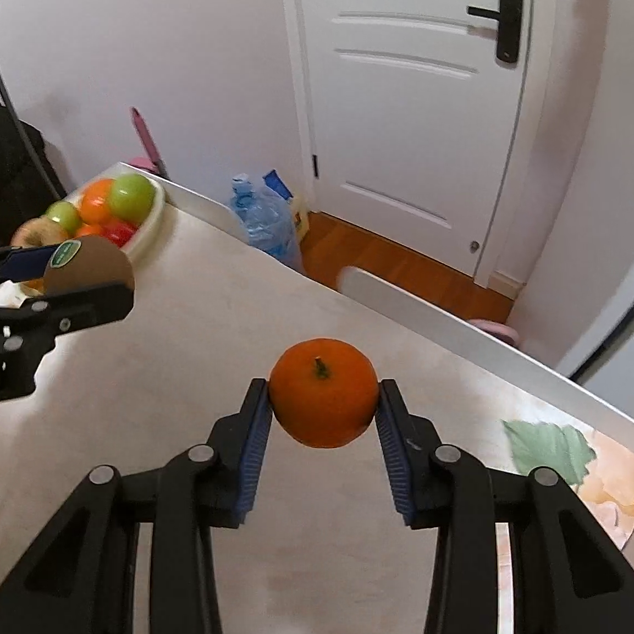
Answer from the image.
Query: If the screen darkens row by row starting at the bottom, which of the green apple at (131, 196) or the small orange at (324, 381) goes dark first?
Result: the small orange
Query: Raising the minimum range of a depth filter until one of the small orange at (324, 381) or the green apple is dropped, which goes first?
Result: the small orange
Query: Which side of the green apple would I tap, right or left as seen in the image, to move it closer to the small orange at (324, 381)?
Result: left
Query: Treating the picture as a map oriented with north at the top, which is further south: the green apple or the small orange at (324, 381)?
Result: the small orange
Query: To move the small orange at (324, 381) onto the spot of the green apple by the shortest path, which way does it go in the image, right or left?
Result: left
